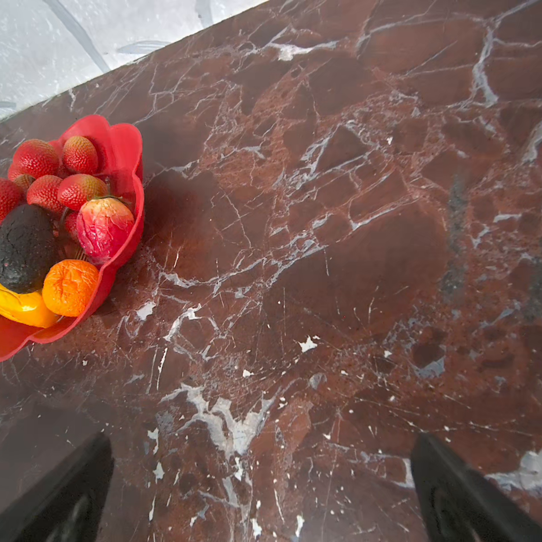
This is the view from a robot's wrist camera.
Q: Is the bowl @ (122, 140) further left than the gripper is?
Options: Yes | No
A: Yes
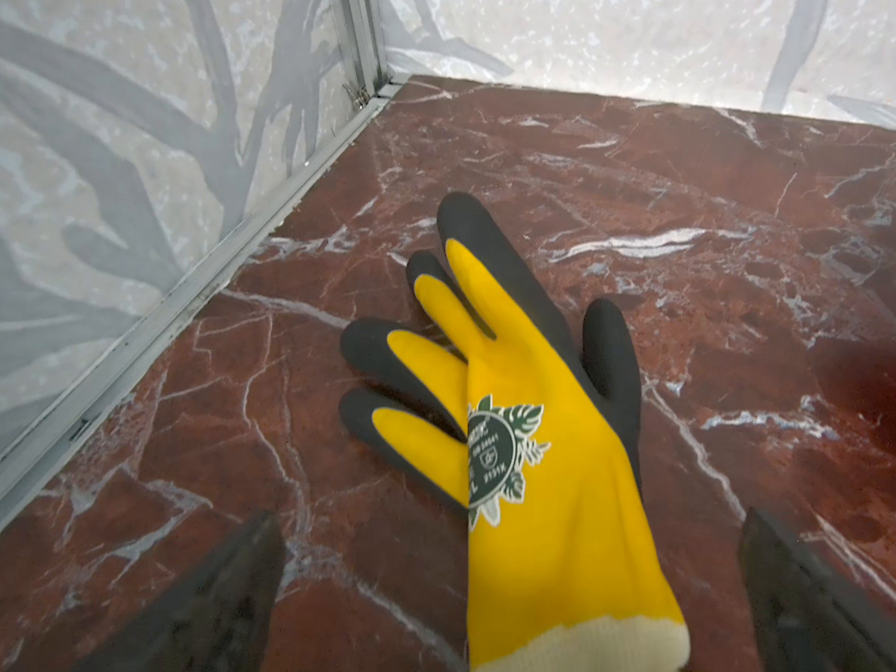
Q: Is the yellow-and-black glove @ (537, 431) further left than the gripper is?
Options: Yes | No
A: No
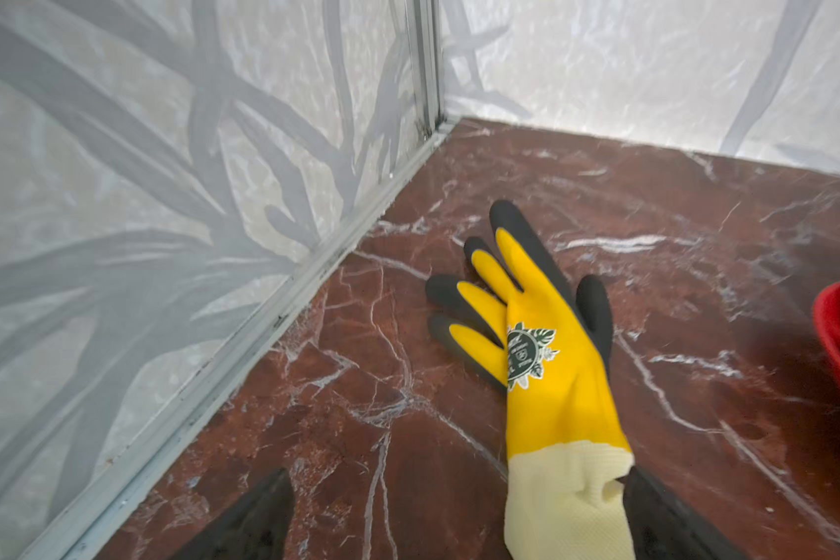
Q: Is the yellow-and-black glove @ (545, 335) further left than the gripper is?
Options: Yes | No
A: No
